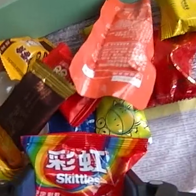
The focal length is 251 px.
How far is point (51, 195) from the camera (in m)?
0.126
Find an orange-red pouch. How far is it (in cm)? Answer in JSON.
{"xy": [116, 57], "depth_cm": 16.8}
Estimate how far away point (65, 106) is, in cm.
17.6
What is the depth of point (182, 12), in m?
0.183
